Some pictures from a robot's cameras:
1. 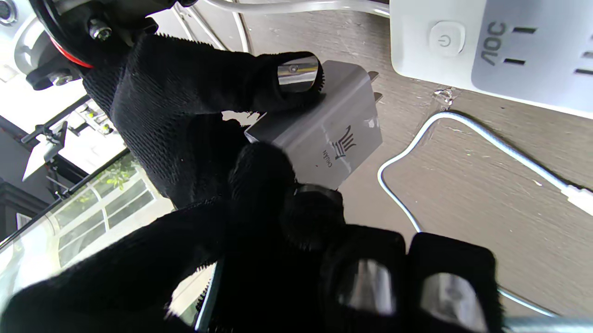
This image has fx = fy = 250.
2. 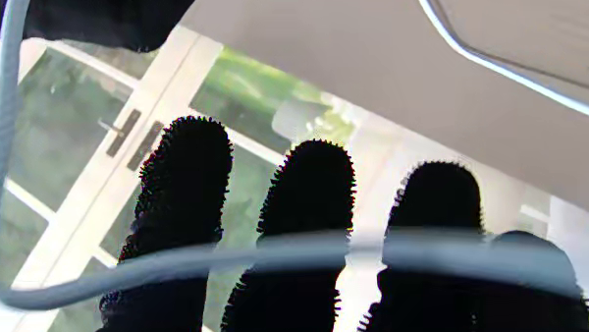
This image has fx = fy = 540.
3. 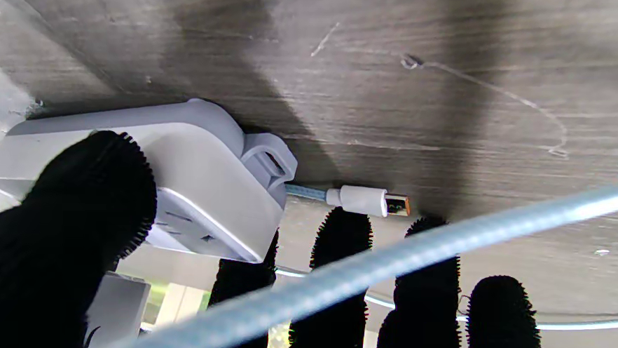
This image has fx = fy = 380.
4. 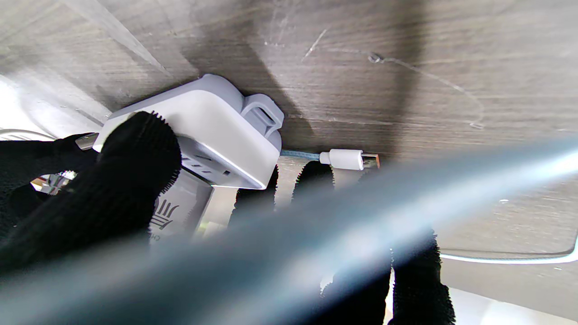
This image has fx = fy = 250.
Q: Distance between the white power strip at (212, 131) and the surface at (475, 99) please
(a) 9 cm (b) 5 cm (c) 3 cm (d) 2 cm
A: (a)
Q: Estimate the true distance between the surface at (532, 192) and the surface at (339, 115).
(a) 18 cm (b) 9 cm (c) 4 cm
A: (b)
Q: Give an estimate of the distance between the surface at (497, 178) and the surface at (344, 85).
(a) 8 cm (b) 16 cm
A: (a)
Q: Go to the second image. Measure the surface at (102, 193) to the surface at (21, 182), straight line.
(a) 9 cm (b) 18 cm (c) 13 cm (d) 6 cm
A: (c)
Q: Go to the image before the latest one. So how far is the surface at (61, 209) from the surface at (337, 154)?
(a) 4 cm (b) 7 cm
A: (b)
